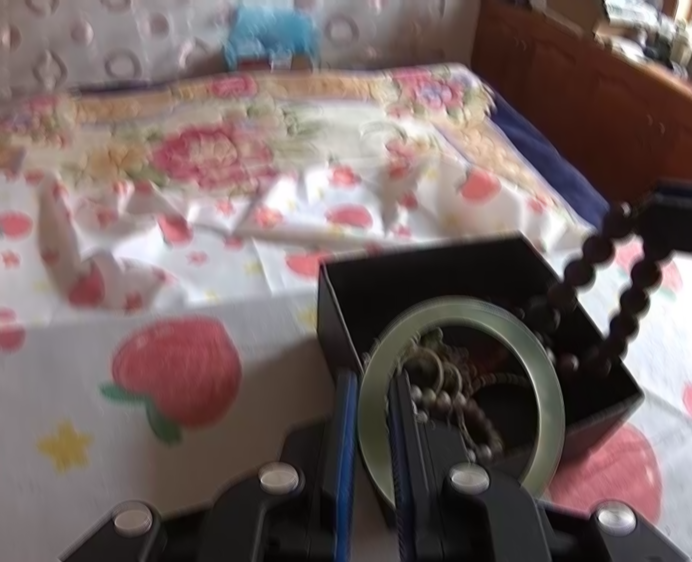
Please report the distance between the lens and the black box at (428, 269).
I'd say 10.3 in.

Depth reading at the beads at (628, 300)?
6.1 in or so.

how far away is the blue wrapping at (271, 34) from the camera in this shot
Around 67.1 in.

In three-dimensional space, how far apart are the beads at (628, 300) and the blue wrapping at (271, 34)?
Estimated: 74.2 in.

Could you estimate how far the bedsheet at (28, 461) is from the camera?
Its depth is about 7.7 in.

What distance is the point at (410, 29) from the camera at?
Depth: 73.5 in.

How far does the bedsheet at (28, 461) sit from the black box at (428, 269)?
Looks like 9.7 in.

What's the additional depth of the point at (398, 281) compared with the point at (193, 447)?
Estimated 1.6 in.

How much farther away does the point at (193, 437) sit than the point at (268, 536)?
Roughly 6.0 in.

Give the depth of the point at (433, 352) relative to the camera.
That's 10.1 in.

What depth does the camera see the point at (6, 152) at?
I'd say 32.9 in.

